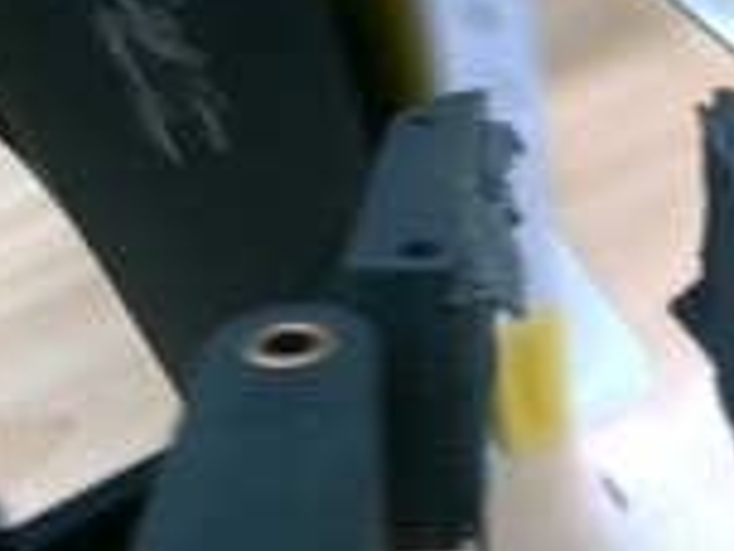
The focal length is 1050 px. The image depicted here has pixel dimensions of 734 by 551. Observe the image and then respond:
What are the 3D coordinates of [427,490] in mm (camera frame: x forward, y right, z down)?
(87, 5, 17)

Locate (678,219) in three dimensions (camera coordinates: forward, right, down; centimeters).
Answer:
(23.5, 7.2, -1.3)

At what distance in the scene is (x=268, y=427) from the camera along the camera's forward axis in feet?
0.229

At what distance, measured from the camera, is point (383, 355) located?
83 mm

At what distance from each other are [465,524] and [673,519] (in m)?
0.114

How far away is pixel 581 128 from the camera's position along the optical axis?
0.865 ft

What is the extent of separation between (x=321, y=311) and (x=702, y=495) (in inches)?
5.25

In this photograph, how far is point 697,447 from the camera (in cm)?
19.8

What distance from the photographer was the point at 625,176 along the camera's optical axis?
0.249 meters

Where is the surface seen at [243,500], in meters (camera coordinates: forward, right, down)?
(0.064, -0.007, 0.013)

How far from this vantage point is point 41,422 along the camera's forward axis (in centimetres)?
24.4

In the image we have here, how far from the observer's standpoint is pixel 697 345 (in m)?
0.210

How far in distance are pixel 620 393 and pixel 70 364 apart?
0.126 meters

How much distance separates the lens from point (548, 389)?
0.194 meters

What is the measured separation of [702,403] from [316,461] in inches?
6.09

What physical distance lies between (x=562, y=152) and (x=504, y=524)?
10.2 cm

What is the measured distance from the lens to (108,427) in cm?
23.9
